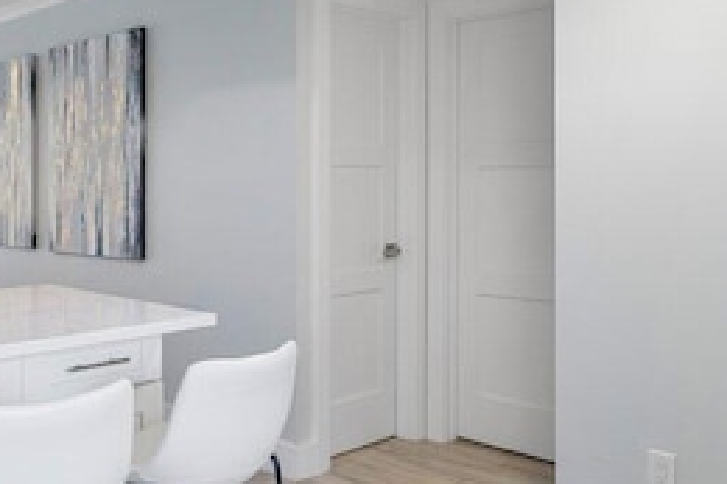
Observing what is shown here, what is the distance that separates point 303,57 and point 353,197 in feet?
2.44

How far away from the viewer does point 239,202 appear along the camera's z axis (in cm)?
399

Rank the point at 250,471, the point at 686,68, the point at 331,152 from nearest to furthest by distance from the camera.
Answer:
1. the point at 250,471
2. the point at 686,68
3. the point at 331,152

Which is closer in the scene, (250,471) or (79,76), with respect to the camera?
(250,471)

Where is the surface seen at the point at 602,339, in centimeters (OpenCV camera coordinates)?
(80, 34, 327)

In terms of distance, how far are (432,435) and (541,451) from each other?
0.54 meters

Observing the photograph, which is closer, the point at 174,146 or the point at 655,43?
the point at 655,43

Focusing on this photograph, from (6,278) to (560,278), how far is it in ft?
11.7

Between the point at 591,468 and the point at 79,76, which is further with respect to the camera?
the point at 79,76

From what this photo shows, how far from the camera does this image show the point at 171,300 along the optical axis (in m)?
4.28

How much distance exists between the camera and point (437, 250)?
15.0ft

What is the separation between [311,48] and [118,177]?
51.8 inches

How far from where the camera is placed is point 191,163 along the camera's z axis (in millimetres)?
4179

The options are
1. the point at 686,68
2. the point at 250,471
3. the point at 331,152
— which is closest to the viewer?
the point at 250,471

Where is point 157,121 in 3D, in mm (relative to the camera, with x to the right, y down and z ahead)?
(-1072, -626, 4303)

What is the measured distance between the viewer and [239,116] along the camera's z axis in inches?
157

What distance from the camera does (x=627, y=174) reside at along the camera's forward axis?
3.17 metres

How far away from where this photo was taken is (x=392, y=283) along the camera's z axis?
4513 mm

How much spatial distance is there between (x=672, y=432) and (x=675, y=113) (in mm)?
1054

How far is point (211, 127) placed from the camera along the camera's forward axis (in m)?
4.09

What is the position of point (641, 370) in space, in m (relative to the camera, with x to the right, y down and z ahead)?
(0.90, 0.43, 3.19)

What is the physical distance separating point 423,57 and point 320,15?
812 mm

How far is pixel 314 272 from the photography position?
3.88 metres
